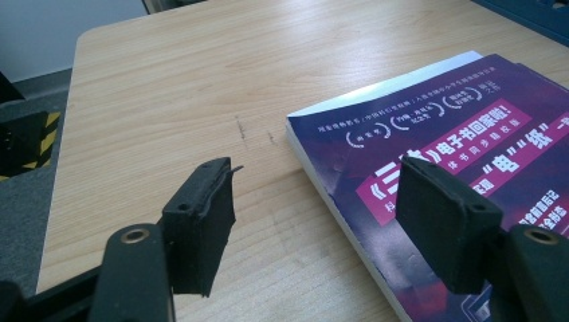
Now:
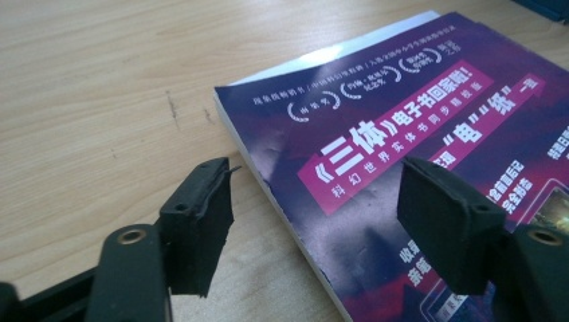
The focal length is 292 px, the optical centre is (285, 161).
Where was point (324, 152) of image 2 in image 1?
[377, 174]
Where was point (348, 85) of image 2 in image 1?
[397, 118]
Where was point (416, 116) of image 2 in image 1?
[458, 147]
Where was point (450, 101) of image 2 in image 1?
[489, 135]
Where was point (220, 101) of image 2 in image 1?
[292, 128]
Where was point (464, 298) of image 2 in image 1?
hidden
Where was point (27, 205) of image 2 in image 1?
[129, 205]
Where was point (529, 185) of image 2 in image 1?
[563, 212]
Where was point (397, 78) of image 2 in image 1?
[441, 113]
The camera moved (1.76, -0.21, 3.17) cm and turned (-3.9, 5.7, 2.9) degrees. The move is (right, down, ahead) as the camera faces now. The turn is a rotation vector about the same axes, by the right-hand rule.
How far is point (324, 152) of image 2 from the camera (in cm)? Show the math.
Same point in image 1: (377, 174)
Lens distortion: small
Corrected for the turn = (377, 174) rotated by (3.9, -5.7, -2.9) degrees = (346, 150)
Parallax in x = 346 − 324 = 22 px
Pixels from centre = 346 − 285 = 61 px
Depth = (focal length × move right − pixels from centre × move ahead) ÷ parallax = (292 × 1.76 − 61 × 3.17) ÷ 22 = (513.92 − 193.37) ÷ 22 = 320.55 ÷ 22 = 14.6 cm
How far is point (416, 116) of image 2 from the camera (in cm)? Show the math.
Same point in image 1: (458, 147)
Lens distortion: small
Corrected for the turn = (458, 147) rotated by (3.9, -5.7, -2.9) degrees = (420, 121)
Parallax in y = 121 − 116 = 5 px, too small to triangulate
Depth ≈ 15.1 cm
